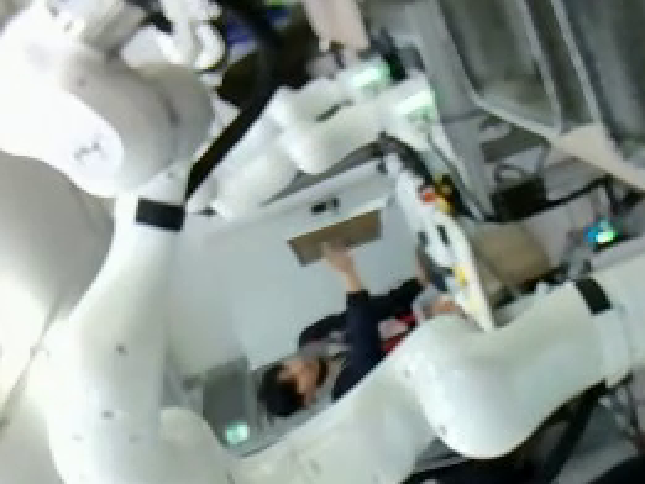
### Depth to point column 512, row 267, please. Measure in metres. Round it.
Roughly 2.65 metres from the viewpoint.

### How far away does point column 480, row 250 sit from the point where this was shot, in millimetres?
Around 2544 millimetres.

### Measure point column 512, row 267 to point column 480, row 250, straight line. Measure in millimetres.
Just about 166 millimetres.

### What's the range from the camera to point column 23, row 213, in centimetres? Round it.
Roughly 464 centimetres from the viewpoint.

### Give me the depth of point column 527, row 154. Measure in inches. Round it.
Point column 527, row 154 sits about 99 inches away.

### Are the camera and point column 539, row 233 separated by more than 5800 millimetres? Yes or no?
no

